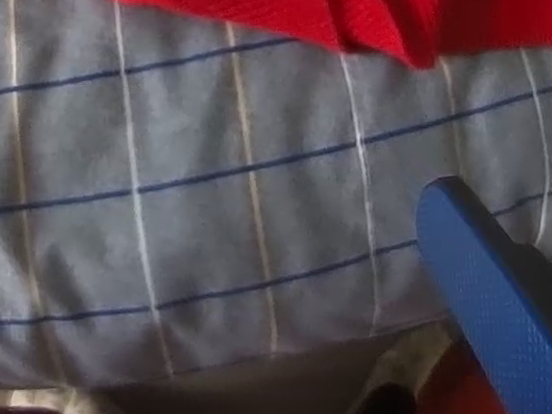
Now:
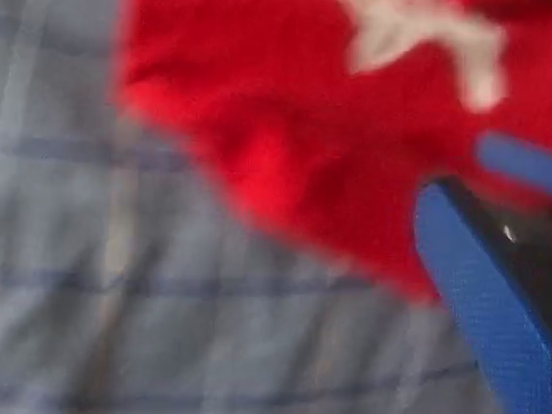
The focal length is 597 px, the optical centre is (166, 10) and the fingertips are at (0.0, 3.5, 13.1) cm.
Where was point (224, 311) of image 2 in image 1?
[125, 92]
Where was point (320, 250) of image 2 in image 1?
[209, 18]
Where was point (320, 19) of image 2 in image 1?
out of view
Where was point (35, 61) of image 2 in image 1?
out of view
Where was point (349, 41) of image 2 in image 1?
out of view
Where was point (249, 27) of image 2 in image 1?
out of view
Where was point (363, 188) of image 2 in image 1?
out of view
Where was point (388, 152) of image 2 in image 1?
out of view
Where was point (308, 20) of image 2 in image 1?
out of view
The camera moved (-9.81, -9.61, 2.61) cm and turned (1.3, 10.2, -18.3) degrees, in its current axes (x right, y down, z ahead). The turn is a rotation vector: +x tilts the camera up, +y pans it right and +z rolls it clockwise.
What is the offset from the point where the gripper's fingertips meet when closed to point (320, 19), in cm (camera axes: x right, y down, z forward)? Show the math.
Match in image 1: out of view, so can't triangulate
Depth ≈ 29.2 cm
Right of the camera ≈ 7.7 cm
Down from the camera ≈ 0.4 cm
From the fingertips = (right, down, depth) - fingertips = (7.7, 0.4, 29.2) - (0.0, 3.5, 13.1) = (7.7, -3.1, 16.1) cm
Between the fingers? no
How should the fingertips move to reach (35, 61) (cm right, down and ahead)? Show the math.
Match in image 1: out of view, so can't triangulate
Depth ≈ 25.0 cm
Right of the camera = (x - centre x) * depth / focal length = (35 - 166) * 25.0 / 597 = -5.5 cm
Down from the camera = (y - centre y) * depth / focal length = (61 - 10) * 25.0 / 597 = 2.1 cm
From the fingertips = (right, down, depth) - fingertips = (-5.5, 2.1, 25.0) - (0.0, 3.5, 13.1) = (-5.5, -1.4, 11.9) cm
Between the fingers? no
